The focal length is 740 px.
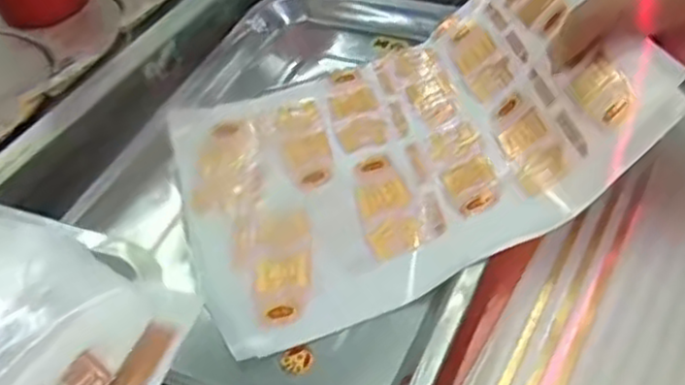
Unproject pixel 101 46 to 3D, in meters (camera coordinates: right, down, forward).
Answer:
(-0.180, -0.110, 0.580)

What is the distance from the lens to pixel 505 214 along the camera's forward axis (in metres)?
0.411

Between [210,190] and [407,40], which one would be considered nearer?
[210,190]

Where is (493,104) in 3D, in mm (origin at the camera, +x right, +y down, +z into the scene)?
(99, -58, 479)

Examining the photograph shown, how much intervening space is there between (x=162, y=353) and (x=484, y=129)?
24.4 cm

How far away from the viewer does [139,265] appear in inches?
15.20

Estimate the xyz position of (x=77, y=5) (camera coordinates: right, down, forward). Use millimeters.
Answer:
(-214, -152, 630)

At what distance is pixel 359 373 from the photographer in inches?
15.03

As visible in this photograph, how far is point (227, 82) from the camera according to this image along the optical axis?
56.0 centimetres

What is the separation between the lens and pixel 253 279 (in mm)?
442

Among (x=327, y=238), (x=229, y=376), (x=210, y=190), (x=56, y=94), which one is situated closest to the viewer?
(x=229, y=376)

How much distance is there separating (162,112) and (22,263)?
0.179m

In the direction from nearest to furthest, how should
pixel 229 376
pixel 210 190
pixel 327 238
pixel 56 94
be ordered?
pixel 229 376 < pixel 327 238 < pixel 210 190 < pixel 56 94

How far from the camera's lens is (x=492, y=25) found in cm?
51.8

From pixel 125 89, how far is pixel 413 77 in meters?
0.207

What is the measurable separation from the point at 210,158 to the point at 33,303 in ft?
0.555

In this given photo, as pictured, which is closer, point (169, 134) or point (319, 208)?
point (319, 208)

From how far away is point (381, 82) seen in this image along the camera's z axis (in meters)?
0.539

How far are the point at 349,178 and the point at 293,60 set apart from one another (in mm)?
132

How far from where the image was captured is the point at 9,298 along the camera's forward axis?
1.264ft

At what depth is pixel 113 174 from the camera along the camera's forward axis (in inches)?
20.12

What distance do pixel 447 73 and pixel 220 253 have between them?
0.667ft

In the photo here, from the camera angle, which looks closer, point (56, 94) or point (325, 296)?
point (325, 296)
